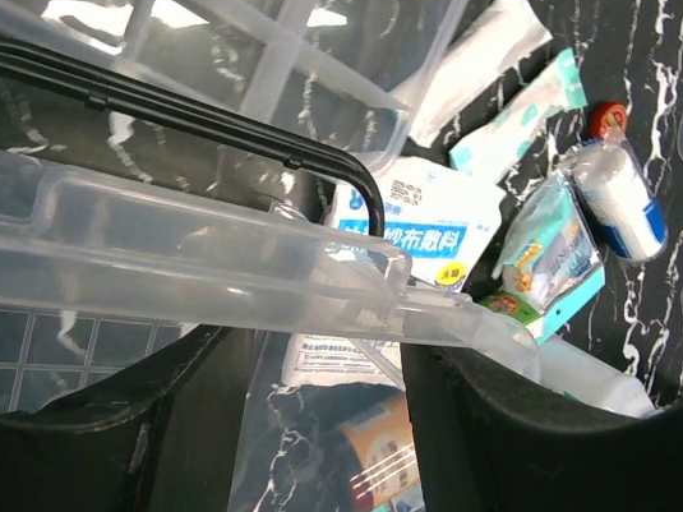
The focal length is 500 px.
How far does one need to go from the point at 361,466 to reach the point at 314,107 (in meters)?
0.163

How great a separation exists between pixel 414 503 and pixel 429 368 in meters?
0.246

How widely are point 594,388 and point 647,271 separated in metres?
0.146

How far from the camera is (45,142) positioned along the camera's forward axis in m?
0.159

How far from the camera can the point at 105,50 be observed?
148mm

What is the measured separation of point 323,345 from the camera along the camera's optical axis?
22.1cm

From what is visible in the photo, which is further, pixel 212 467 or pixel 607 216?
pixel 607 216

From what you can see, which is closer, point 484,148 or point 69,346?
point 69,346

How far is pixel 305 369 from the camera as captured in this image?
223mm

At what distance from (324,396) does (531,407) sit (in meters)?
0.193

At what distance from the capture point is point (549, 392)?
0.083 m

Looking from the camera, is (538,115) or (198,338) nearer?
(198,338)

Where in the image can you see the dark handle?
(188,119)

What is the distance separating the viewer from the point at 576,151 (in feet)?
0.930

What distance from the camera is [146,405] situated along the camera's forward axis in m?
0.073

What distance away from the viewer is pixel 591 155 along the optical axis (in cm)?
27.8

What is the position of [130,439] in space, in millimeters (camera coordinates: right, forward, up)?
(-27, 63, -23)

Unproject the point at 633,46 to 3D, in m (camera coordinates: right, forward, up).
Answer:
(0.169, 0.288, 0.121)
